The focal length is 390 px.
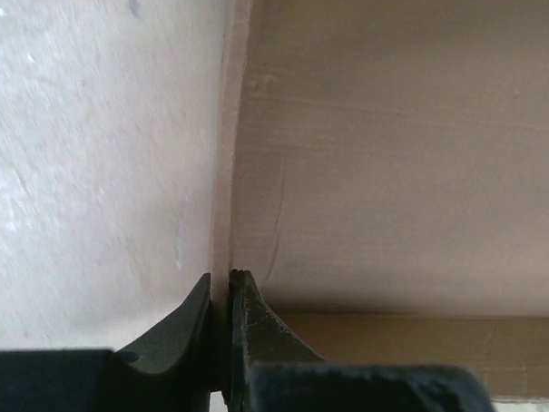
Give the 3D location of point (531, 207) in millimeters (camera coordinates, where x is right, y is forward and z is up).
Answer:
(134, 211, -1)

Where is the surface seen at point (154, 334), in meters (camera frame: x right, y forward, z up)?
(-0.027, 0.087, -0.029)

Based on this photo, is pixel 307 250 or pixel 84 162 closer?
pixel 84 162

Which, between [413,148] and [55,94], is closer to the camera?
[55,94]

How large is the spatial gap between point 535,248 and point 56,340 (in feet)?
0.810

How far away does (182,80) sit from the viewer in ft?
0.551

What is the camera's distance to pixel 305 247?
18.7 centimetres

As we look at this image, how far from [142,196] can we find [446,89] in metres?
0.147

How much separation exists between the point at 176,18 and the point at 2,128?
0.085m

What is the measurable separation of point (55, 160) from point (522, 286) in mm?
247

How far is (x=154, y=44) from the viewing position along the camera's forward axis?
0.534 ft

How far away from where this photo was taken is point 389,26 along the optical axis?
0.561ft

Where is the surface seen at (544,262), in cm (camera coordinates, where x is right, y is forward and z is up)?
(14.8, 22.2, -3.1)

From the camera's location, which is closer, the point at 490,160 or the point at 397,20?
the point at 397,20

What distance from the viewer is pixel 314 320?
19.4 centimetres

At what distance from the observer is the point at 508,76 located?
188 mm

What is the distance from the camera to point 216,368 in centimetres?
11.4

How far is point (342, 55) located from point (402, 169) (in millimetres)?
61

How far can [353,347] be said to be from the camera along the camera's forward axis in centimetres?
18.8

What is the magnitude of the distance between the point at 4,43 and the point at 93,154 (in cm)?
5.4

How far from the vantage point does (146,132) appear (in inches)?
6.54
